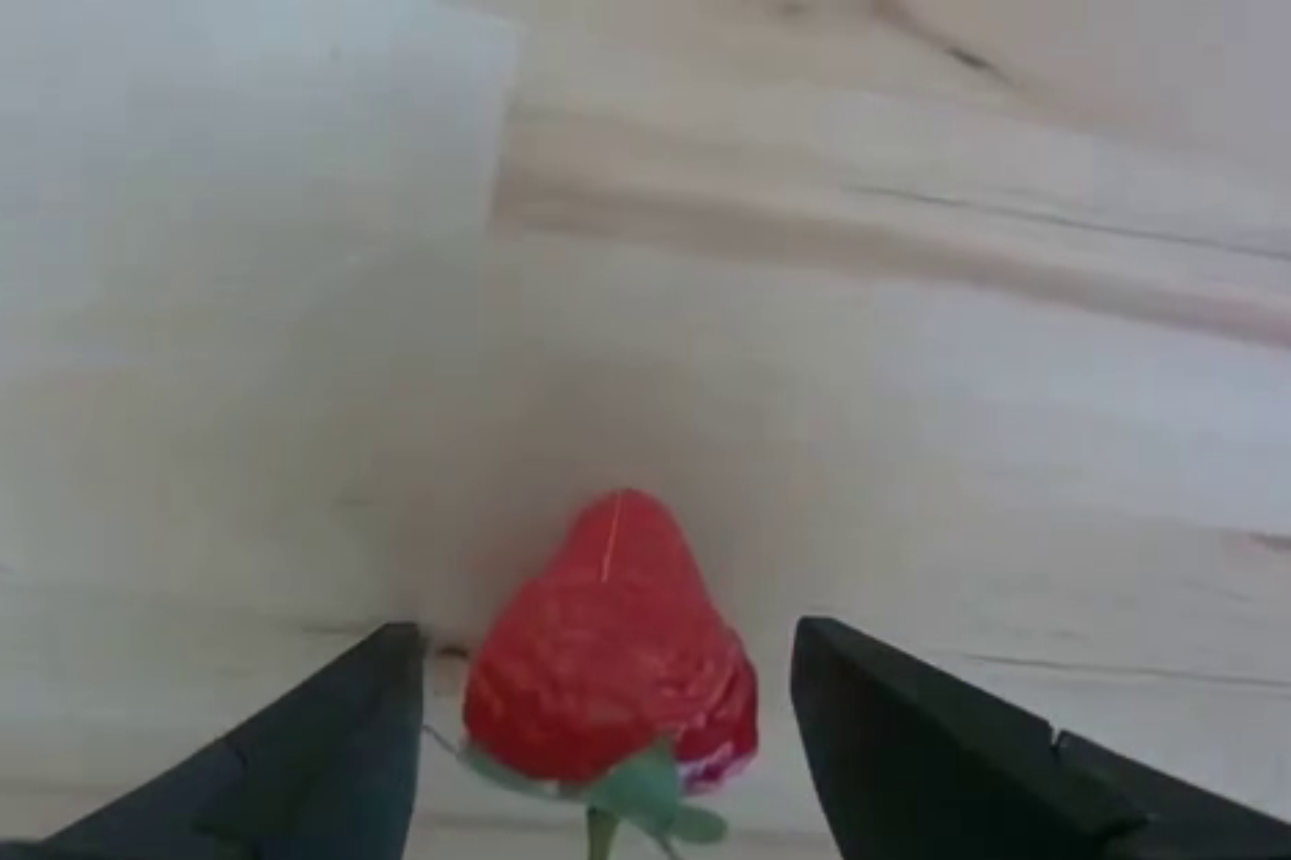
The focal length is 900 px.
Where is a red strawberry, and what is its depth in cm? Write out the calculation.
Location: (602, 660)
Edge pixels: (510, 787), (749, 659)
Apparent size = √((749 − 510)² + (787 − 659)²) = 271 px
Real size ≈ 2.8 cm
Depth = focal length × real size ÷ apparent size = 900 × 2.8 ÷ 271 = 9.3 cm
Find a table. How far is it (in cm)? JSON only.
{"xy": [56, 328], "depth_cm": 9.6}
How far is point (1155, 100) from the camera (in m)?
0.101
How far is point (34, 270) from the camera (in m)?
0.095
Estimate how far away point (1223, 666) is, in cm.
12.5
